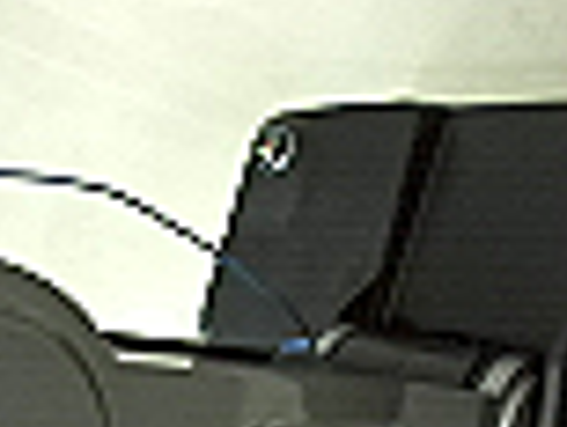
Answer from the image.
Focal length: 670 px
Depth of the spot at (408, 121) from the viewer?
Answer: approximately 655 millimetres
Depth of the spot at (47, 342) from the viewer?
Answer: approximately 238 millimetres
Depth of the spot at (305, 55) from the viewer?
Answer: approximately 1146 millimetres
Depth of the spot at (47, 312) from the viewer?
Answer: approximately 241 millimetres
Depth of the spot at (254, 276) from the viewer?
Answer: approximately 658 millimetres
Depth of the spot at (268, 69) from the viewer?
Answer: approximately 1202 millimetres
